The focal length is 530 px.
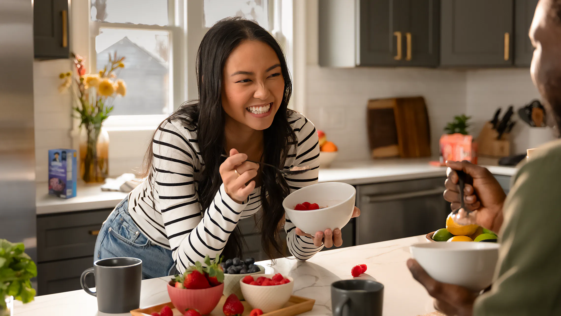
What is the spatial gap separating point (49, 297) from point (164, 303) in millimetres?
309

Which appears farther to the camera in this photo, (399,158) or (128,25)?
(399,158)

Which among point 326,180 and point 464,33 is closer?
point 326,180

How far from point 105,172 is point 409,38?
2.14 metres

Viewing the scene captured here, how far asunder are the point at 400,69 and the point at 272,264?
9.48ft

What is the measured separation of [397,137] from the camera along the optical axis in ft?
13.1

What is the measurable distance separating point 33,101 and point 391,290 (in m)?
1.71

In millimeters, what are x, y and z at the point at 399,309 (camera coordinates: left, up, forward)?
(-265, -336, 1167)

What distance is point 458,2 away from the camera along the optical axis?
11.9 feet

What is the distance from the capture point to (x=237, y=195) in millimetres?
1338

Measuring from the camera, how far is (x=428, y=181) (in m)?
3.36

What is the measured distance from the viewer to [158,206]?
5.24 ft

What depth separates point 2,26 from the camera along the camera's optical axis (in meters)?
2.02

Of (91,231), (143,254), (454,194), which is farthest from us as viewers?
(91,231)

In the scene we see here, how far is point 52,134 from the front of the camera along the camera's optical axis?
292cm

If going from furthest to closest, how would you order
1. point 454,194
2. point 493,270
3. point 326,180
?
point 326,180 → point 454,194 → point 493,270

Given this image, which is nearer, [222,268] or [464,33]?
[222,268]

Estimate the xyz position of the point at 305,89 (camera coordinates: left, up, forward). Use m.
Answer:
(-0.17, 0.48, 3.66)

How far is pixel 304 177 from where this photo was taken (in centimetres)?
173

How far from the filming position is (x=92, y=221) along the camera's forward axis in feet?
7.91

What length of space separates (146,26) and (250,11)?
0.75 metres

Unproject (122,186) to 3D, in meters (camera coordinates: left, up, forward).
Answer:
(0.78, -0.14, 2.60)

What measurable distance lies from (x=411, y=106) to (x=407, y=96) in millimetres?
101
